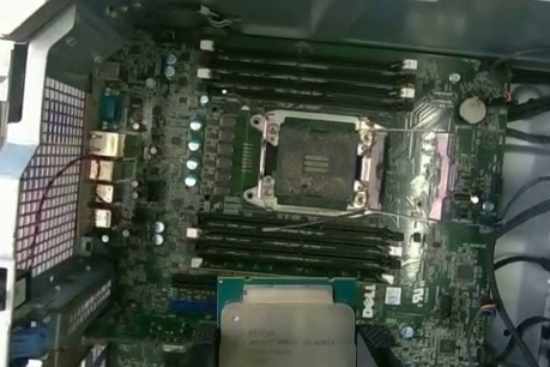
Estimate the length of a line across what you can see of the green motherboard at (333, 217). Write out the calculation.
Physical size ≈ 28.7 cm
Edge pixels: (112, 211), (492, 223)
Size in the image = √((492 − 112)² + (223 − 211)²) = 380 px
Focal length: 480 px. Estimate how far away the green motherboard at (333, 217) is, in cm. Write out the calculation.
Depth = focal length × physical size / size in the image = 480 × 28.7 / 380 = 36.3 cm
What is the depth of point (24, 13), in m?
0.208
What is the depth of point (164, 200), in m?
0.359
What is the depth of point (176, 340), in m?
0.296
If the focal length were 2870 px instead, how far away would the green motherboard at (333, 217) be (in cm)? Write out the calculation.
Depth = focal length × physical size / size in the image = 2870 × 28.7 / 380 = 216.8 cm
